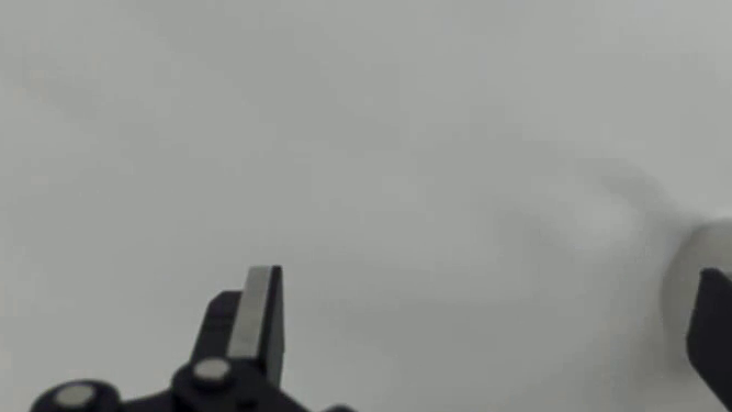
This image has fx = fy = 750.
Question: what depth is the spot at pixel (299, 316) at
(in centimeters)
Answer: 27.6 cm

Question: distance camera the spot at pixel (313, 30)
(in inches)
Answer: 10.1 in

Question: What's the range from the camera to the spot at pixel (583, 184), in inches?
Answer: 11.6 in

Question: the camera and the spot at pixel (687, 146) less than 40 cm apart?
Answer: yes

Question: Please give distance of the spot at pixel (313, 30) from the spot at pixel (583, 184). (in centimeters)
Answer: 12.1 cm

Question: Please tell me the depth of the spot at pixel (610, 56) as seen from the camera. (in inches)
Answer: 11.3 in

